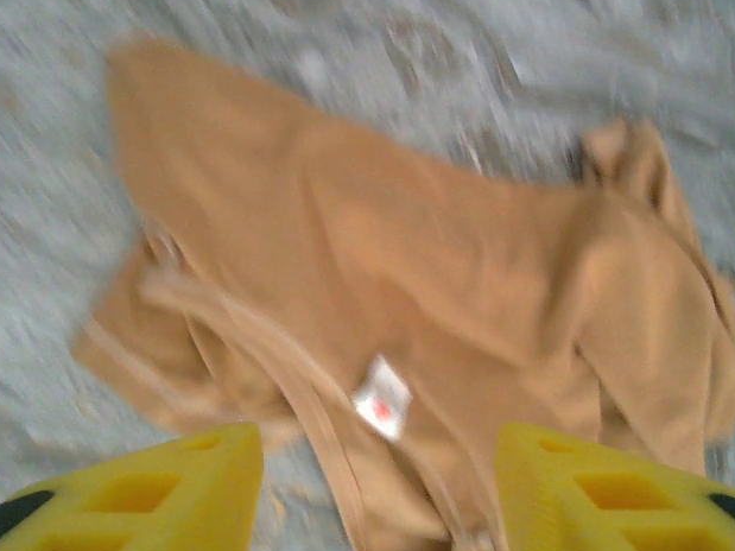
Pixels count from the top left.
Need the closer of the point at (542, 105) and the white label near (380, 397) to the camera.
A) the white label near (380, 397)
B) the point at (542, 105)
A
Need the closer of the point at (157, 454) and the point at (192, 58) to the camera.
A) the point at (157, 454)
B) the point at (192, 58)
A
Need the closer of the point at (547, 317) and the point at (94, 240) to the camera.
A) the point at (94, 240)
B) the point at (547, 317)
A
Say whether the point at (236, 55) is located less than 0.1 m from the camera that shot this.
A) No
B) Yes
A
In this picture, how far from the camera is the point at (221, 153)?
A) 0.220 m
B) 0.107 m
A
